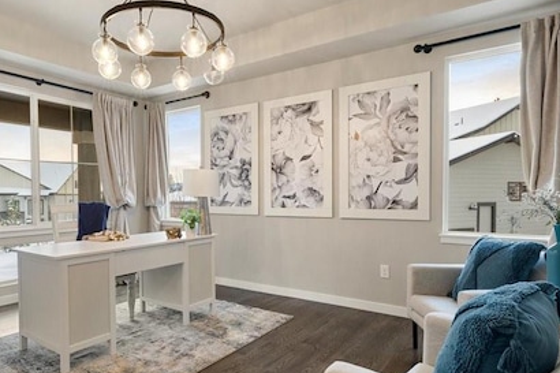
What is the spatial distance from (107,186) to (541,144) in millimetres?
4397

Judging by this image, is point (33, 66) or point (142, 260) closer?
point (142, 260)

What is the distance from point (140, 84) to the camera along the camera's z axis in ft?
9.15

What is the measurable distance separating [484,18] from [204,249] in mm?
3005

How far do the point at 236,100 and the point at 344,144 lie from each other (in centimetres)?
150

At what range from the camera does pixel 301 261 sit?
4.38 metres

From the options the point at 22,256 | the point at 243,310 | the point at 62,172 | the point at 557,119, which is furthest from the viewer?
the point at 62,172

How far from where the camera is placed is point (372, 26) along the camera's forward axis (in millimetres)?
3512

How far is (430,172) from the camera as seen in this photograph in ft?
12.2

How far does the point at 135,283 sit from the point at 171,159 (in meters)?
2.01

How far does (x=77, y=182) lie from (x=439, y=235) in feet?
13.4

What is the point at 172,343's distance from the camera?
2925 millimetres

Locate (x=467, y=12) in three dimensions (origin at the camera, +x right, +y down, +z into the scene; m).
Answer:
(1.41, -1.33, 3.26)

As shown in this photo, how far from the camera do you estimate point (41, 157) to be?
14.1 feet

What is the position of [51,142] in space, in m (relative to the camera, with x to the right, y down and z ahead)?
(-2.74, -0.52, 4.41)

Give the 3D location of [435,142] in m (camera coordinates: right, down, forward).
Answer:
(1.34, -0.38, 3.71)

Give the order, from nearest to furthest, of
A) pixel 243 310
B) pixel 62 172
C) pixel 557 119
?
1. pixel 557 119
2. pixel 243 310
3. pixel 62 172

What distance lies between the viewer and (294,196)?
441cm

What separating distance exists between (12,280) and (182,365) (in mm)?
2609

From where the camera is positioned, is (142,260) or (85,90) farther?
(85,90)

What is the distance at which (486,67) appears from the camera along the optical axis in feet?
11.9

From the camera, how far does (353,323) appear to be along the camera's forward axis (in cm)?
360

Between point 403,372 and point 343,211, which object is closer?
point 403,372
